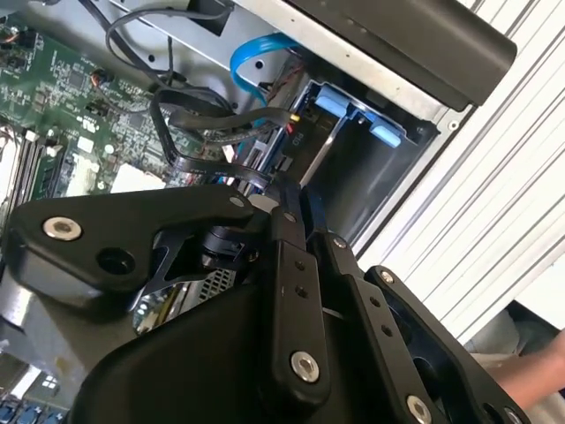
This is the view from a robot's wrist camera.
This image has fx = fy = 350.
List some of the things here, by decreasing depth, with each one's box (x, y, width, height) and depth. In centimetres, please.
green circuit board: [0, 18, 222, 178]; 31.2 cm
blue drive bracket: [315, 85, 90, 63]; 17.2 cm
blue flat cable: [230, 33, 68, 73]; 16.0 cm

